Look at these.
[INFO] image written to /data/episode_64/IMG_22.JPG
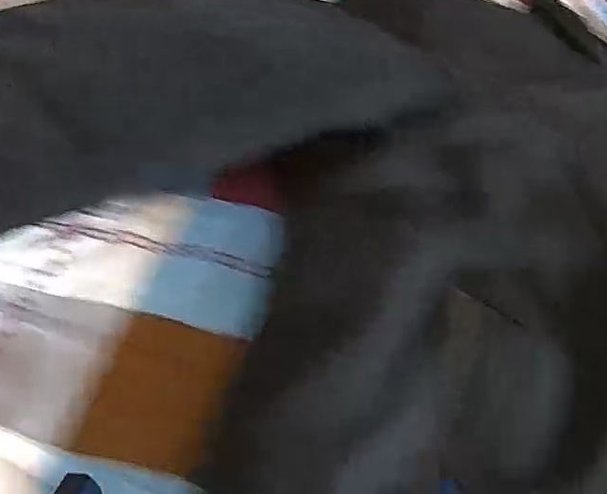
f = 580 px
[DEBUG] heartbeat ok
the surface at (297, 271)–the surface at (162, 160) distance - 0.083 meters
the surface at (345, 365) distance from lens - 0.204 meters
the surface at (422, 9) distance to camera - 0.408 meters
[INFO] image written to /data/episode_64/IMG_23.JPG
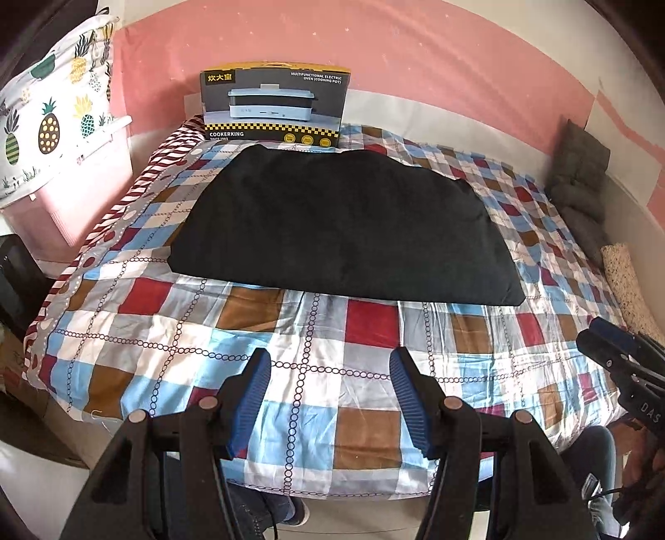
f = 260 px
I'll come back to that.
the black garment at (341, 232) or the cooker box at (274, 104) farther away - the cooker box
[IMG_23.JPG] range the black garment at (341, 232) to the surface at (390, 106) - 0.741 meters
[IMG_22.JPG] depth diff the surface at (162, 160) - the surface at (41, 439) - 0.075 meters
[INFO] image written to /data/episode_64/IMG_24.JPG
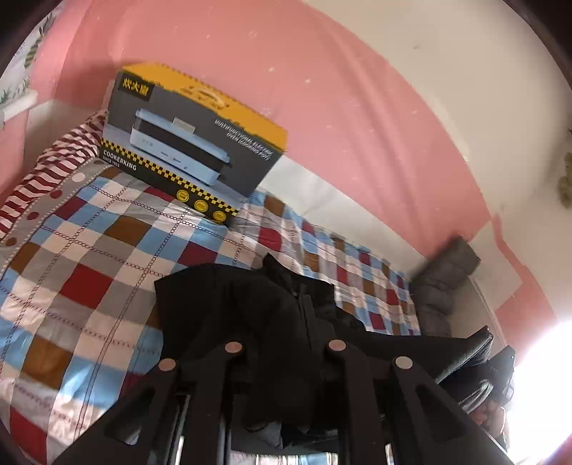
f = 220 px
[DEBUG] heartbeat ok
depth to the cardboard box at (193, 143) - 0.393 meters
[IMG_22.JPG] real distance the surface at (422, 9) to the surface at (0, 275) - 0.344 meters
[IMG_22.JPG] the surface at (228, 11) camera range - 0.309 meters
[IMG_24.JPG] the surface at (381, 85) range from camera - 0.480 meters
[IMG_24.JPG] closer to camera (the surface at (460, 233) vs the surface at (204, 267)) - the surface at (204, 267)
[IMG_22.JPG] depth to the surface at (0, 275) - 0.223 meters
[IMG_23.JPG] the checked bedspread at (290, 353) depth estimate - 0.281 meters
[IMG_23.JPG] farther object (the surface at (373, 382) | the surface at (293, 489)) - the surface at (373, 382)
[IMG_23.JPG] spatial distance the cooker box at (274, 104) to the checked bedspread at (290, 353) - 0.662 meters
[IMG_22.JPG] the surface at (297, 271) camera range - 0.231 meters
